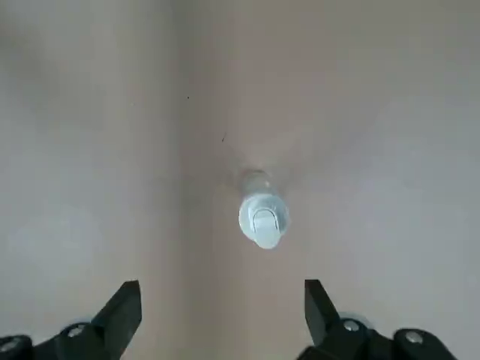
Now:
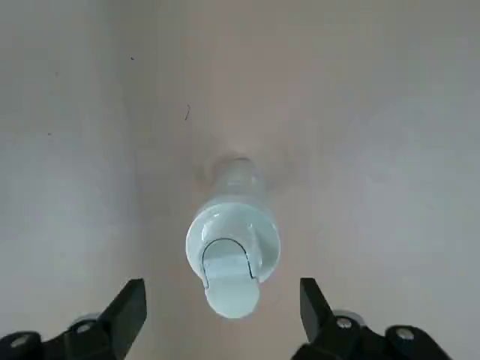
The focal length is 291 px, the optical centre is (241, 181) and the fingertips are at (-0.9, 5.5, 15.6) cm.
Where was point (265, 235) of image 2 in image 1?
[283, 213]
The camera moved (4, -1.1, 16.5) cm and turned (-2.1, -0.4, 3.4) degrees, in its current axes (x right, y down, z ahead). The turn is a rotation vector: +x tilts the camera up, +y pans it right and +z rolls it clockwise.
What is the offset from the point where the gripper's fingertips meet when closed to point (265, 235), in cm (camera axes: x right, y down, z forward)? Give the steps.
In image 1: (283, 213)
Lens distortion: small
Without the rotation = (283, 213) rotated by (2.1, 0.4, -3.4) degrees = (286, 200)
Shift in y = 200 − 235 = -35 px
Pixels from centre = 200 − 181 = 19 px
Depth = (focal length × move down − pixels from centre × move ahead) / shift = (291 × (-1.1) − 19 × 16.5) / (-35) = (-320.1 − 313.5) / (-35) = -633.6 / (-35) = 18.1 cm
Right of the camera = (x − centre x) × depth / focal length = (265 − 241) × 18.1 / 291 = 1.5 cm
Down from the camera = (y − centre y) × depth / focal length = (235 − 181) × 18.1 / 291 = 3.4 cm
Offset = (right, down, depth) − fingertips = (1.5, 3.4, 18.1) − (-0.9, 5.5, 15.6) = (2.4, -2.1, 2.5) cm
Between the fingers? no
